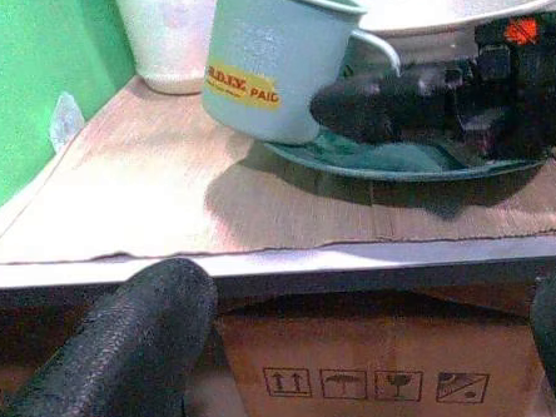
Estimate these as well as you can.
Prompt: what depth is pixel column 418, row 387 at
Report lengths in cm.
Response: Estimated at 48.5 cm.

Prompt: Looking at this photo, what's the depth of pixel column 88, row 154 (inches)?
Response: Roughly 15.2 in from the viewpoint.

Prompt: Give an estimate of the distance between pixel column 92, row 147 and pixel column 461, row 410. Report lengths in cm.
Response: About 42.5 cm.

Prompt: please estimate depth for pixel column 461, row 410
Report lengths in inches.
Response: Depth: 19.6 in.

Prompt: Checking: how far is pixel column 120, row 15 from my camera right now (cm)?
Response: I'd say 47.2 cm.

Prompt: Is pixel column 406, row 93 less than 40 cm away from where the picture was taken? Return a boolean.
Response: True

